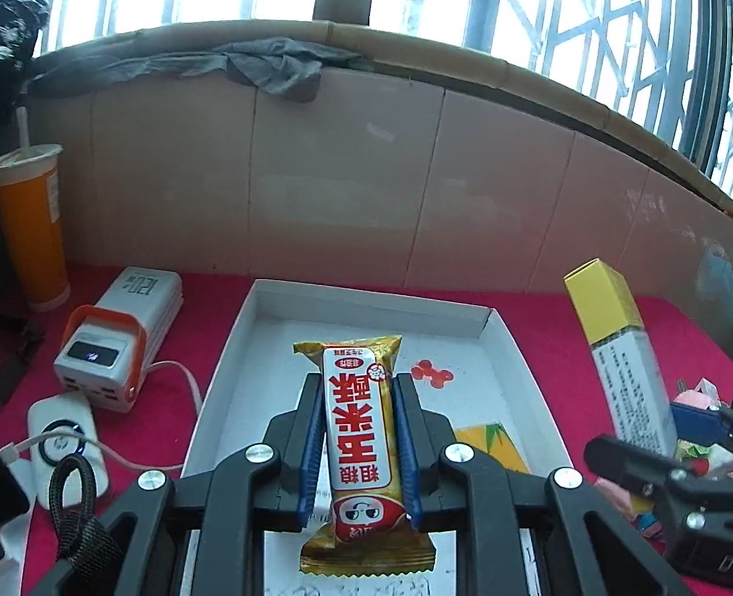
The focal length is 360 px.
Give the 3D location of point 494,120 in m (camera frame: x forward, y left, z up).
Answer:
(0.353, -0.146, 0.200)

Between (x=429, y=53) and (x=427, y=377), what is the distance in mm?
344

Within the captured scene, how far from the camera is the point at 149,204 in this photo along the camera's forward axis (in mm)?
335

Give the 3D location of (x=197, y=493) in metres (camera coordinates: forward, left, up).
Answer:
(0.065, 0.038, -0.044)

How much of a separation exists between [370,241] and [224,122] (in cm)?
21.0

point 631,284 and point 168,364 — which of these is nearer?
point 168,364

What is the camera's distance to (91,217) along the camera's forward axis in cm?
32.4

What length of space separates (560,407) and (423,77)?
377 mm

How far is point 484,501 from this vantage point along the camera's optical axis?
0.061 metres

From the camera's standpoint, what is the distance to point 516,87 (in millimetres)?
362

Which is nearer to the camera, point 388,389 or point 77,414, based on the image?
point 388,389

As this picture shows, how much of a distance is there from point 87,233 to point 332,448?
1.386 feet

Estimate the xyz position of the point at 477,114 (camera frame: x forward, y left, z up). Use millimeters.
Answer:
(347, -124, 202)

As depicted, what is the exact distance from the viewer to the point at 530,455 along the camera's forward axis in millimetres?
247

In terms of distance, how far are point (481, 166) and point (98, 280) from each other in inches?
18.42

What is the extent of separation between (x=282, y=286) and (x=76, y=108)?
31.6cm

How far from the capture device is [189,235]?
36.5cm

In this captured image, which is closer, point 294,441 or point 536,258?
point 294,441

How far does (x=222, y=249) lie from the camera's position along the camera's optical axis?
0.383 meters

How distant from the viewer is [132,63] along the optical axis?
9.71 inches

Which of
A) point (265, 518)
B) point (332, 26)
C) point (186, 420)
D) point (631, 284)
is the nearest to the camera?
point (265, 518)

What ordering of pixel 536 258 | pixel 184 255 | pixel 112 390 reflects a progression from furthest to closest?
pixel 536 258, pixel 184 255, pixel 112 390

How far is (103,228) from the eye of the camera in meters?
0.335
